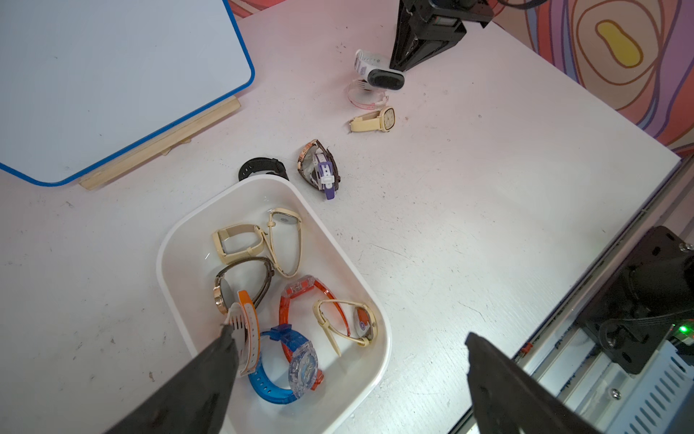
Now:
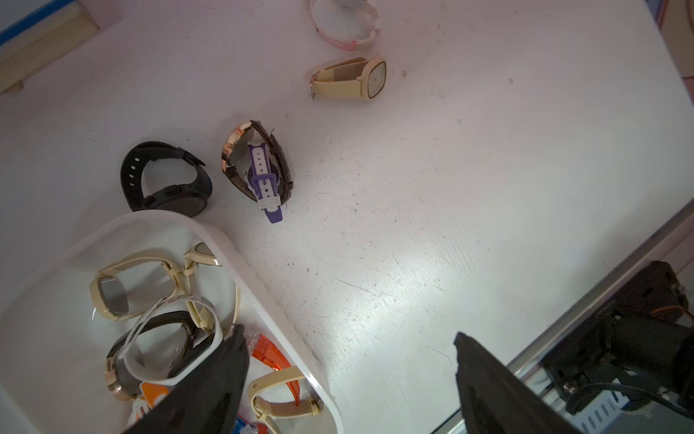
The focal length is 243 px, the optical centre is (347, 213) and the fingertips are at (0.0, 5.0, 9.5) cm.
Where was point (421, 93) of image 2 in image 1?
[419, 127]
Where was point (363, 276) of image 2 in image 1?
[395, 242]
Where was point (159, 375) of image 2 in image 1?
[248, 294]
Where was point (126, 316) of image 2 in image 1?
[229, 256]
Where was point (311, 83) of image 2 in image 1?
[348, 126]
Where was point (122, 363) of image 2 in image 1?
[225, 283]
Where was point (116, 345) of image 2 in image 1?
[222, 271]
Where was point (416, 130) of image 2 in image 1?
[419, 147]
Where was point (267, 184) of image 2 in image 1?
[326, 168]
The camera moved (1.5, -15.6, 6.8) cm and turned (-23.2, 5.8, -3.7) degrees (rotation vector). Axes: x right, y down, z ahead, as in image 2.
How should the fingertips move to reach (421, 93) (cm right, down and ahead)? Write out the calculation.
In image 1: (419, 127)
Lens distortion: small
Corrected for the turn = (419, 127) rotated by (23.2, -5.8, 3.7) degrees = (419, 0)
Disparity in y = 0 − 93 = -93 px
Pixels from centre = 0 − 213 = -213 px
Depth = (focal length × move down − pixels from centre × move ahead) / disparity = (243 × (-15.6) − (-213) × 6.8) / (-93) = (-3790.8 − (-1448.4)) / (-93) = -2342.4 / (-93) = 25.2 cm
Right of the camera ≈ 7.6 cm
Down from the camera ≈ -11.7 cm
From the fingertips = (right, down, depth) − fingertips = (7.6, -11.7, 25.2) − (0.0, 5.0, 9.5) = (7.6, -16.7, 15.7) cm
Is that point where the fingertips would close? no
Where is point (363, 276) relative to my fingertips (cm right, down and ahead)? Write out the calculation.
In image 1: (395, 242)
Lens distortion: small
Corrected for the turn = (395, 242) rotated by (23.2, -5.8, 3.7) degrees = (372, 144)
Disparity in y = 144 − 276 = -132 px
Pixels from centre = 144 − 213 = -69 px
Depth = (focal length × move down − pixels from centre × move ahead) / disparity = (243 × (-15.6) − (-69) × 6.8) / (-132) = (-3790.8 − (-469.2)) / (-132) = -3321.6 / (-132) = 25.2 cm
Right of the camera ≈ 1.6 cm
Down from the camera ≈ 6.1 cm
From the fingertips = (right, down, depth) − fingertips = (1.6, 6.1, 25.2) − (0.0, 5.0, 9.5) = (1.6, 1.1, 15.7) cm
Is that point where the fingertips would close? no
